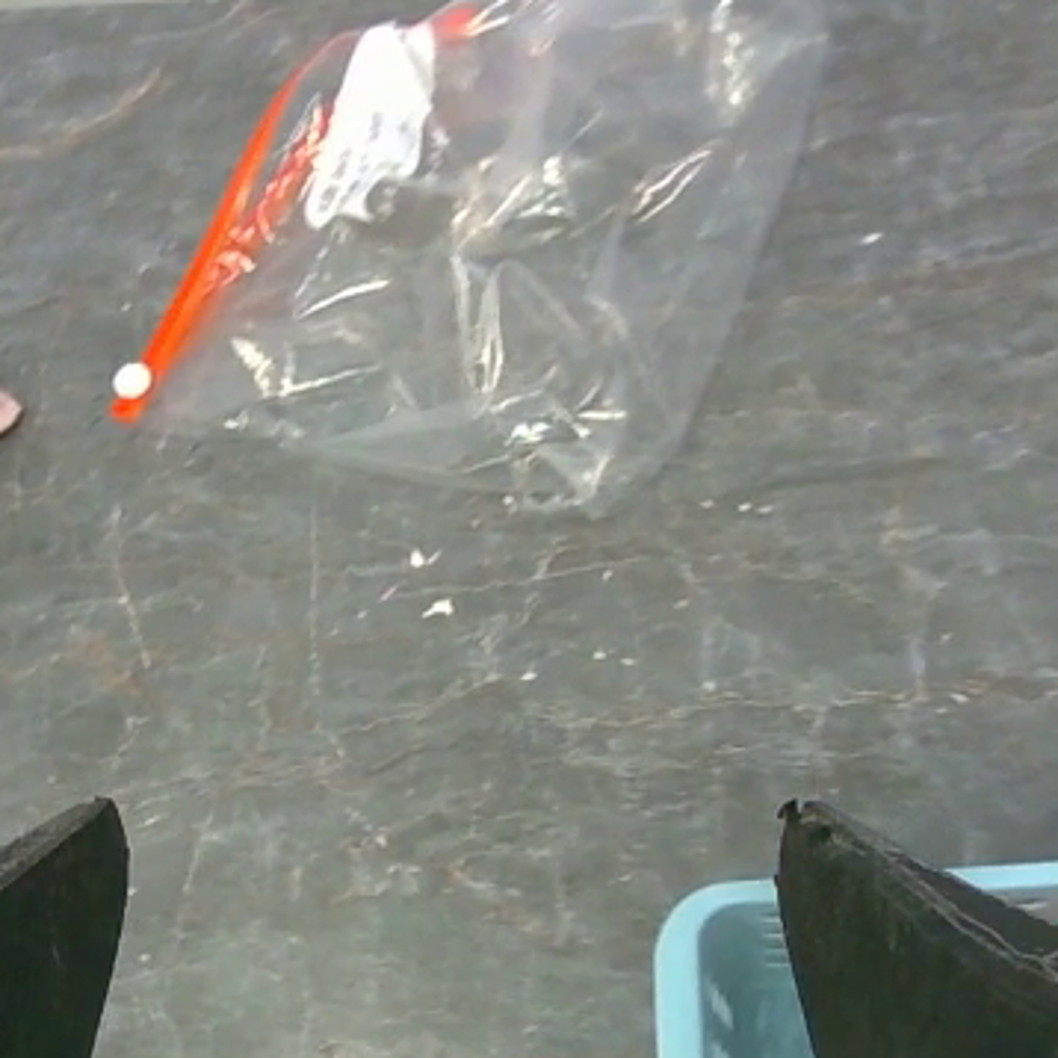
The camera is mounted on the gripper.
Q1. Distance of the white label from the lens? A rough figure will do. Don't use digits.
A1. Forty-eight centimetres

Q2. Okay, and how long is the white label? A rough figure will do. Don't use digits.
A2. Eight centimetres

